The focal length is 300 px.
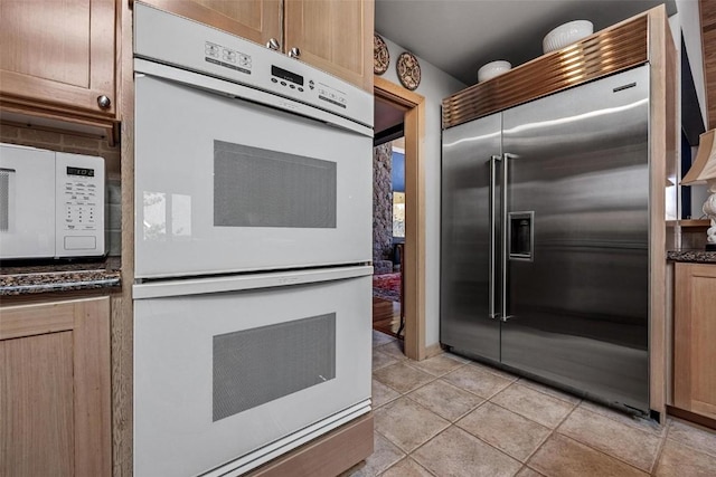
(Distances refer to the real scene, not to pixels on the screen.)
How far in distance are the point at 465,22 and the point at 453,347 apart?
2333 mm

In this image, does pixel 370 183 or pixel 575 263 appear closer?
pixel 370 183

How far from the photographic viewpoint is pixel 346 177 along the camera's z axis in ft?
3.65

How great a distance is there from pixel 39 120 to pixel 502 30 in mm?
2475

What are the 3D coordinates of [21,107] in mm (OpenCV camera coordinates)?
(-844, -328, 763)

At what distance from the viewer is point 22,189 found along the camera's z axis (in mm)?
891

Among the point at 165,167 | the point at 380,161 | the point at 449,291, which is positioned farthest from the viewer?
the point at 380,161

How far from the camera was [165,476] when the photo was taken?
77cm

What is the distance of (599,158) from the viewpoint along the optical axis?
5.51ft

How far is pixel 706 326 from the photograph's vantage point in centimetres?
147

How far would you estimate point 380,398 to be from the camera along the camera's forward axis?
1816 millimetres

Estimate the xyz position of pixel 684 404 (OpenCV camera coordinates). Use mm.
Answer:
(1627, 832, 1518)

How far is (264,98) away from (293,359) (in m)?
0.81

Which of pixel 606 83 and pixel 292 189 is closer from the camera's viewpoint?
pixel 292 189

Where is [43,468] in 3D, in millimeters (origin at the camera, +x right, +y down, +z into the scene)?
(-700, 513, 676)

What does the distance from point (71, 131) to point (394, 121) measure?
2.95 metres

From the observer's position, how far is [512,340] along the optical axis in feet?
6.71

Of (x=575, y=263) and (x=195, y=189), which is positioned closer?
(x=195, y=189)

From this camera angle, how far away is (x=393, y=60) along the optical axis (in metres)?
2.20

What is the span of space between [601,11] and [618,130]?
0.87 meters

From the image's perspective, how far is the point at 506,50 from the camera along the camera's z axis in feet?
7.43

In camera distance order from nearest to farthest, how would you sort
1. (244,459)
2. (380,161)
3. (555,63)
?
(244,459)
(555,63)
(380,161)

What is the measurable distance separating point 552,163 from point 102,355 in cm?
224
